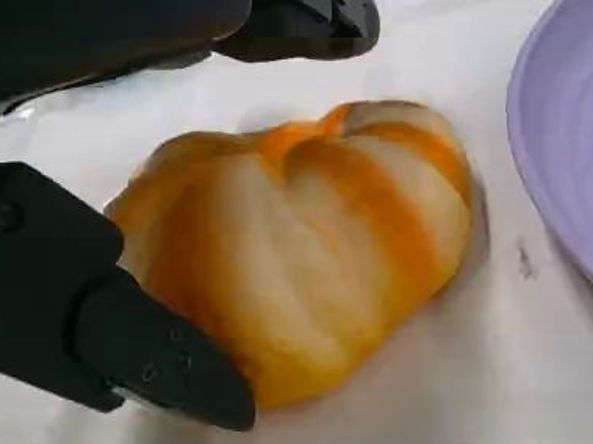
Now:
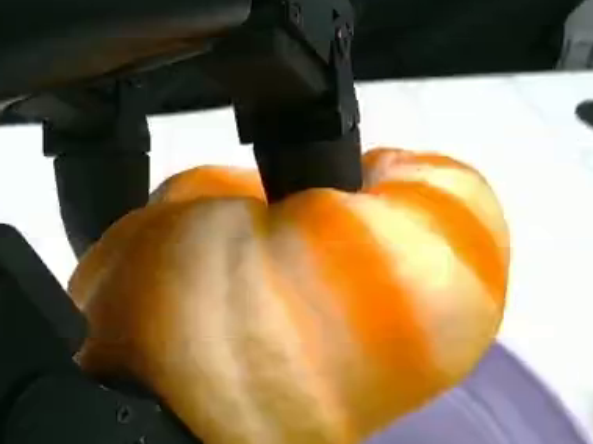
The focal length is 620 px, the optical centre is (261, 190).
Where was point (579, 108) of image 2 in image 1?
out of view
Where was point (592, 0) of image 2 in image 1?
out of view
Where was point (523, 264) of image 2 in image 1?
out of view
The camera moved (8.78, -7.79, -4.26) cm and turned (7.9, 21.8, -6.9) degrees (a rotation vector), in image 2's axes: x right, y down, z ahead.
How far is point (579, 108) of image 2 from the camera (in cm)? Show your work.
Match in image 1: out of view, so can't triangulate
Estimated depth ≈ 44.8 cm
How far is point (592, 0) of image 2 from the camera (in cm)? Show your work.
Match in image 1: out of view, so can't triangulate
Estimated depth ≈ 57.1 cm
